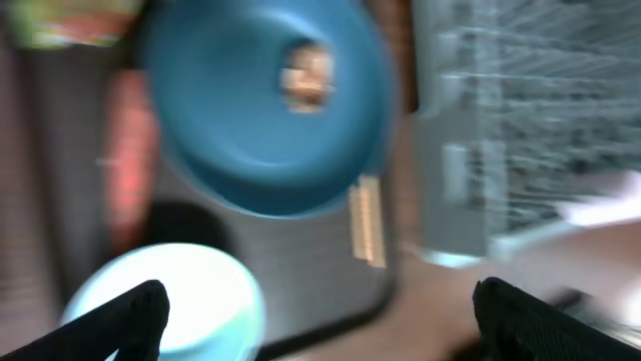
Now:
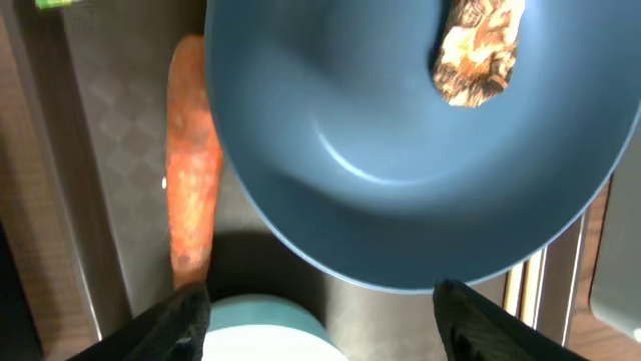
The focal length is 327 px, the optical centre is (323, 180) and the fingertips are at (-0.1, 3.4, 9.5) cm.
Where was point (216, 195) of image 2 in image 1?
[152, 169]
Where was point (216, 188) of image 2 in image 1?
[152, 163]
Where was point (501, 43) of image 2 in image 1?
[319, 79]
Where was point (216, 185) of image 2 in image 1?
[152, 161]
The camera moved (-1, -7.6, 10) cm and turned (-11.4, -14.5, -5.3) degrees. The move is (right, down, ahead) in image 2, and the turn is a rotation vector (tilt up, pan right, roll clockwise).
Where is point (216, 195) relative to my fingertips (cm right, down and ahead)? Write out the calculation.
In image 1: (152, 169)
Lens distortion: small
Corrected for the turn = (152, 169) rotated by (11.4, 14.5, 5.3) degrees = (248, 95)
Shift in y = 95 - 195 = -100 px
Pixels from centre = 95 - 180 = -85 px
Depth = (focal length * move down - pixels from centre * move ahead) / shift = (327 * (-7.6) - (-85) * 10) / (-100) = (-2485.2 - (-850)) / (-100) = -1635.2 / (-100) = 16.4 cm
Right of the camera = (x - centre x) * depth / focal length = (216 - 323) * 16.4 / 327 = -5.4 cm
Down from the camera = (y - centre y) * depth / focal length = (195 - 180) * 16.4 / 327 = 0.8 cm
Offset = (right, down, depth) - fingertips = (-5.4, 0.8, 16.4) - (-0.1, 3.4, 9.5) = (-5.3, -2.6, 6.9) cm
Is that point where the fingertips would close? no
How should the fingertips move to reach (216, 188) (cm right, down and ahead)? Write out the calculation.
In image 1: (152, 163)
Lens distortion: small
Corrected for the turn = (152, 163) rotated by (11.4, 14.5, 5.3) degrees = (248, 89)
Shift in y = 89 - 188 = -99 px
Pixels from centre = 89 - 180 = -91 px
Depth = (focal length * move down - pixels from centre * move ahead) / shift = (327 * (-7.6) - (-91) * 10) / (-99) = (-2485.2 - (-910)) / (-99) = -1575.2 / (-99) = 15.9 cm
Right of the camera = (x - centre x) * depth / focal length = (216 - 323) * 15.9 / 327 = -5.2 cm
Down from the camera = (y - centre y) * depth / focal length = (188 - 180) * 15.9 / 327 = 0.4 cm
Offset = (right, down, depth) - fingertips = (-5.2, 0.4, 15.9) - (-0.1, 3.4, 9.5) = (-5.1, -3.0, 6.4) cm
Is that point where the fingertips would close? no
